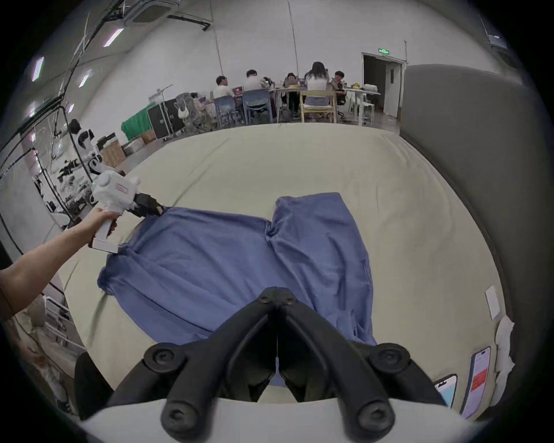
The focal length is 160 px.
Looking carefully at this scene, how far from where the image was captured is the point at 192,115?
2.88 metres

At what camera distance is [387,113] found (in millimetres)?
4434

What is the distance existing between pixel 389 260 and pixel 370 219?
0.11 m

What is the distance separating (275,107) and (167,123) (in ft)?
11.58

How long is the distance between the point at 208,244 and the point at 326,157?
50.2 cm

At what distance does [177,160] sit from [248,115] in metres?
2.42

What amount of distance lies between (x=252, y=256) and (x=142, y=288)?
0.833 ft

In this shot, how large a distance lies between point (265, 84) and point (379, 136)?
2500 millimetres

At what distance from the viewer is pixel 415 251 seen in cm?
25.9

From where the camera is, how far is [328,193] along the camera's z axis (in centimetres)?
39.3

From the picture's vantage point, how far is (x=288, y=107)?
11.906 ft

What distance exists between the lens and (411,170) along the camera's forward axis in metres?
0.47

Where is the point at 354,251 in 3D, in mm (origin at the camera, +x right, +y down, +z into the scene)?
(138, 53, 271)

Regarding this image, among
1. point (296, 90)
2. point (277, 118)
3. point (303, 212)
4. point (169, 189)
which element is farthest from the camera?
point (277, 118)

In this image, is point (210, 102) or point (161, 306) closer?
point (161, 306)

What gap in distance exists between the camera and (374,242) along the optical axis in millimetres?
293

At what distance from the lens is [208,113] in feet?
10.69

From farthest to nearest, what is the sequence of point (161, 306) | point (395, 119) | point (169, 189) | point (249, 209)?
point (395, 119) → point (169, 189) → point (249, 209) → point (161, 306)

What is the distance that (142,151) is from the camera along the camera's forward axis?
14.161ft

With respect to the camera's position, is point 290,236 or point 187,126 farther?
point 187,126

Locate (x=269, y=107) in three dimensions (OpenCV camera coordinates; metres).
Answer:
(-0.133, -2.017, 2.454)

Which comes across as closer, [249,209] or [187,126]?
[249,209]

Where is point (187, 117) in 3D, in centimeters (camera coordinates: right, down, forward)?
(-202.9, -236.5, 288.6)
